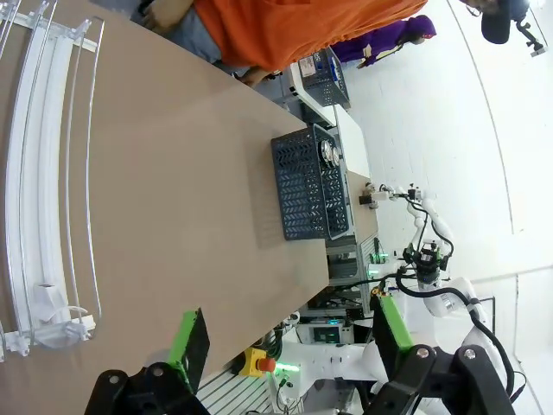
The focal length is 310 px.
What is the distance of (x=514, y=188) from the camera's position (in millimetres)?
3567

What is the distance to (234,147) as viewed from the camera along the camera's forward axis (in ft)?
2.135

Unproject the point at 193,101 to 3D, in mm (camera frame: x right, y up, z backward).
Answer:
(-165, 227, -536)

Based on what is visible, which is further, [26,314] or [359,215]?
[359,215]

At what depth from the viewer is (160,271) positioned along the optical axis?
1.400 feet

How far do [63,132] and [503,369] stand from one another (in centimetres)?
104.9

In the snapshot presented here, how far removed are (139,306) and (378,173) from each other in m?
4.593

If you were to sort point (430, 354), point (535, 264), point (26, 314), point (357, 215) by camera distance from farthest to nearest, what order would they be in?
point (535, 264), point (357, 215), point (26, 314), point (430, 354)

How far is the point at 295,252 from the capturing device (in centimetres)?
88.6

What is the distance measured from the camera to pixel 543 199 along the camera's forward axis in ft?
10.943

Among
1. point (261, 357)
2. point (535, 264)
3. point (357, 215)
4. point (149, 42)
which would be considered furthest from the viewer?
point (535, 264)

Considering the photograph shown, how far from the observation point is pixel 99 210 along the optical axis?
34.4 cm

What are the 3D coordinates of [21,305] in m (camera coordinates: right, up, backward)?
(-0.261, -0.082, -0.226)

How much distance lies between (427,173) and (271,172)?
160.36 inches

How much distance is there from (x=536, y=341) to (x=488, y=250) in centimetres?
163.9

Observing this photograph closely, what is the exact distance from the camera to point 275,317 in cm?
72.5

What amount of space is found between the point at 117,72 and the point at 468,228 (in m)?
4.570

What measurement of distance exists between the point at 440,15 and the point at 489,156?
101.12 inches

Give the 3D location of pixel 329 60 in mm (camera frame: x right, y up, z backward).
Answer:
(188, 653, -1122)

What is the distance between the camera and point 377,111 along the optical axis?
4546 millimetres

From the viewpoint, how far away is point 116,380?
86mm

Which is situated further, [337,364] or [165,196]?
[337,364]

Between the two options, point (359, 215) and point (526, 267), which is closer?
point (359, 215)
